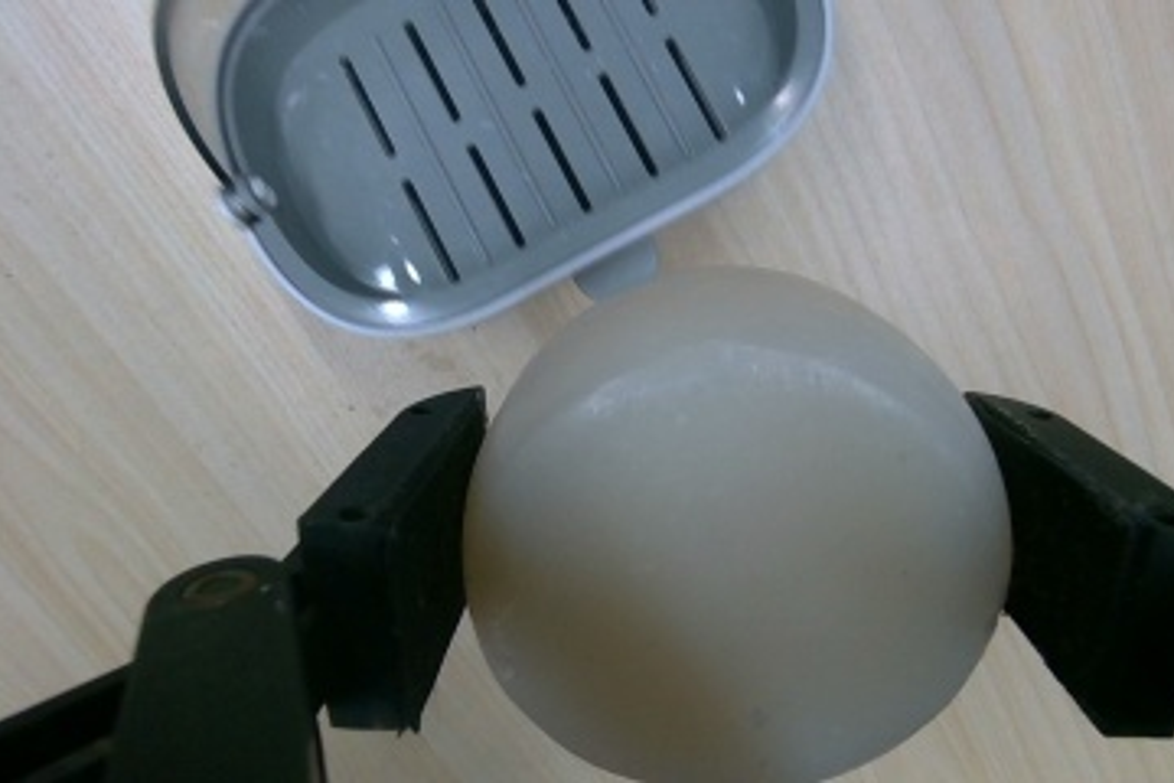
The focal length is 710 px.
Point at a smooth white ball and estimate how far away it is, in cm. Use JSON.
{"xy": [738, 552], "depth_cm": 7.5}
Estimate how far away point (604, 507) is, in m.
0.07
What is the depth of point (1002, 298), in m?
0.22
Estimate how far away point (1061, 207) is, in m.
0.21
